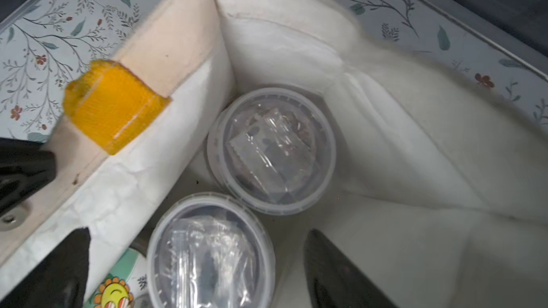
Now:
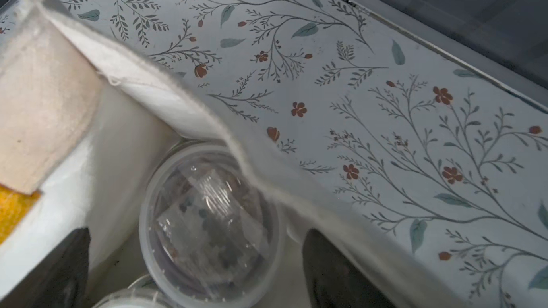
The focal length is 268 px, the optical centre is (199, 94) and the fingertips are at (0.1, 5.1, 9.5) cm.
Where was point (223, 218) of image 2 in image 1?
[282, 146]
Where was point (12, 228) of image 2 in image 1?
[151, 121]
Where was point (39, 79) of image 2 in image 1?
[192, 10]
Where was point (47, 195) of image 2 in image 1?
[175, 101]
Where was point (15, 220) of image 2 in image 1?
[154, 115]
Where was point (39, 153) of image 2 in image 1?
[177, 67]
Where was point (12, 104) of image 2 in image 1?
[170, 27]
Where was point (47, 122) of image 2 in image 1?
[189, 43]
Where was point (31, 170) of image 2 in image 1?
[169, 79]
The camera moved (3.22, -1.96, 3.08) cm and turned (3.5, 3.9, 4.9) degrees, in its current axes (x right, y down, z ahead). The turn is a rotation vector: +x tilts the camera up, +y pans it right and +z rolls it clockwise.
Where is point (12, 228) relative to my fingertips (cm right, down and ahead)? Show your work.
Match in image 1: (151, 121)
Lens distortion: small
Corrected for the turn = (151, 121) rotated by (-3.5, -3.9, -4.9) degrees = (135, 143)
Disparity in x = 135 - 12 = 123 px
Pixels from centre = 135 - 199 = -64 px
Depth = (focal length * move right - pixels from centre * move ahead) / disparity = (268 * 3.22 - (-64) * 3.08) / 123 = (862.96 - (-197.12)) / 123 = 1060.08 / 123 = 8.6 cm
Right of the camera ≈ -6.0 cm
Down from the camera ≈ 4.1 cm
Offset = (right, down, depth) - fingertips = (-6.0, 4.1, 8.6) - (0.1, 5.1, 9.5) = (-6.1, -1.0, -0.9) cm
If I closed now, would that point be between the fingertips? no
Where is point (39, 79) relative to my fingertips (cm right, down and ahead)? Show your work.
Match in image 1: (192, 10)
Lens distortion: small
Corrected for the turn = (192, 10) rotated by (-3.5, -3.9, -4.9) degrees = (168, 29)
Disparity in x = 168 - 39 = 129 px
Pixels from centre = 168 - 199 = -31 px
Depth = (focal length * move right - pixels from centre * move ahead) / disparity = (268 * 3.22 - (-31) * 3.08) / 129 = (862.96 - (-95.48)) / 129 = 958.44 / 129 = 7.4 cm
Right of the camera = (x - centre x) * depth / focal length = (39 - 199) * 7.4 / 268 = -4.4 cm
Down from the camera = (y - centre y) * depth / focal length = (79 - 94) * 7.4 / 268 = -0.4 cm
Offset = (right, down, depth) - fingertips = (-4.4, -0.4, 7.4) - (0.1, 5.1, 9.5) = (-4.5, -5.5, -2.1) cm
If I closed now, would that point be between the fingertips? no
